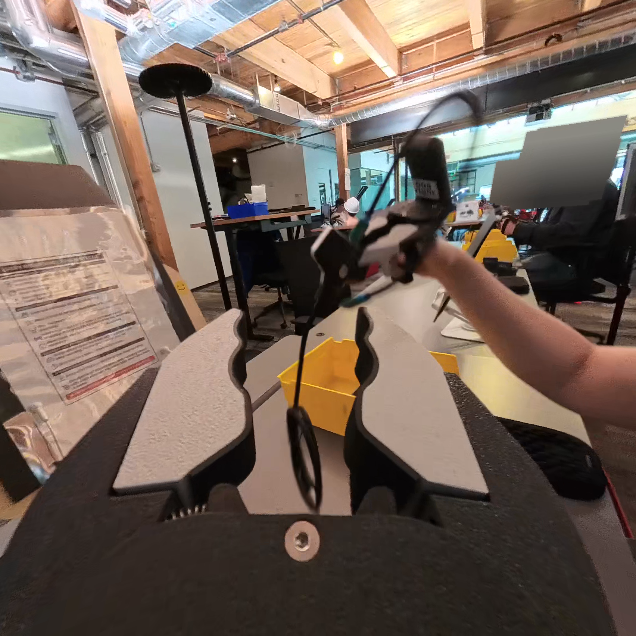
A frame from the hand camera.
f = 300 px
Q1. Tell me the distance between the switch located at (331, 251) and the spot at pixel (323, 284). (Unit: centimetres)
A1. 4.2 cm.

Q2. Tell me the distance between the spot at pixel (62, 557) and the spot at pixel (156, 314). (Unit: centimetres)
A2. 46.9 cm.

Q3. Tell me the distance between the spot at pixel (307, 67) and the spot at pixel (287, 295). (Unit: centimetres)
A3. 392.8 cm.

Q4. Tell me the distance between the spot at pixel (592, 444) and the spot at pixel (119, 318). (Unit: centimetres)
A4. 192.8 cm.

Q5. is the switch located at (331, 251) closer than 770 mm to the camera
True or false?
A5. True.

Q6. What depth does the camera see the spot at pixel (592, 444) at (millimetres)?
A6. 1415 mm.

